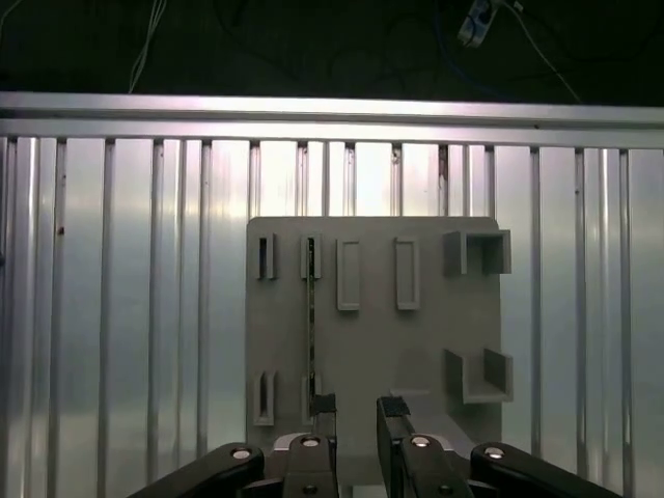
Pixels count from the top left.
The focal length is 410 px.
Compute the depth of the ribbed metal table located at [126, 312] in camera coordinates. (Unit: metres) 0.333
Compute the depth of the grey tray located at [436, 332] in camera coordinates. (Unit: metres) 0.334
Compute the depth of the spot at [279, 391] in camera coordinates. (Unit: metres) 0.328
